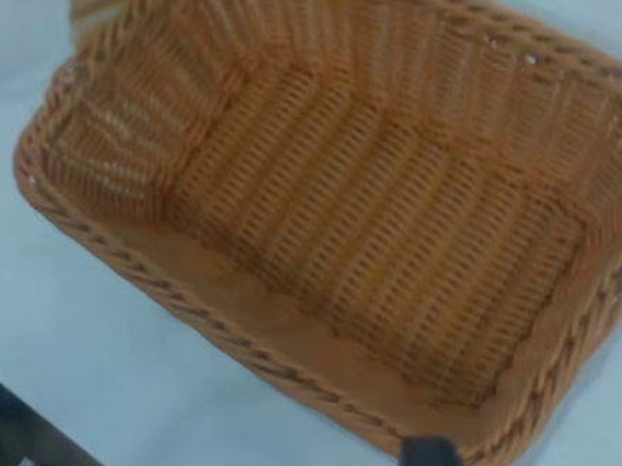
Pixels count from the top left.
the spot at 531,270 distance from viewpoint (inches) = 17.6
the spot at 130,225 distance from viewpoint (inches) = 18.1
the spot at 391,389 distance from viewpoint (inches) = 16.7
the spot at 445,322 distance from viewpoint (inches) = 17.5
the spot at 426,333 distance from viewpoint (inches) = 17.5
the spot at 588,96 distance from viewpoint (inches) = 16.1
